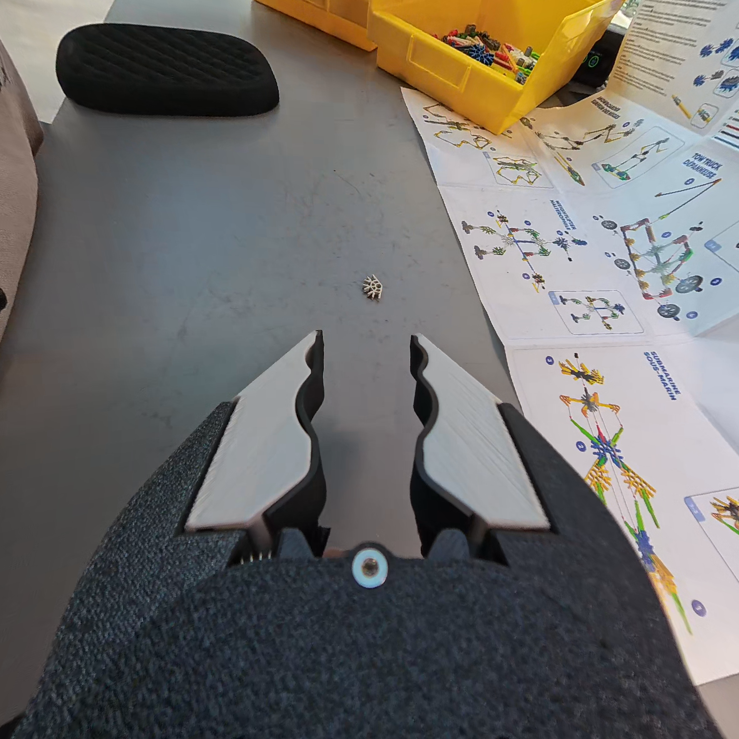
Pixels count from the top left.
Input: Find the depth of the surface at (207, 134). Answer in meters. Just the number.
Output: 0.278
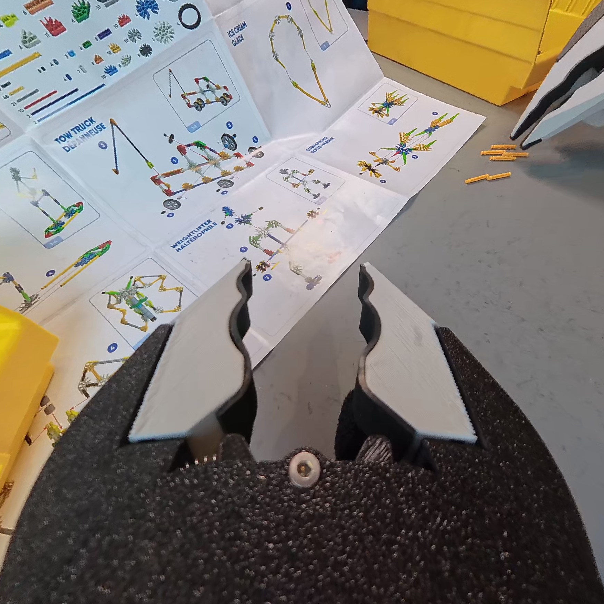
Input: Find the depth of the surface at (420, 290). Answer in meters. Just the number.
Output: 0.207
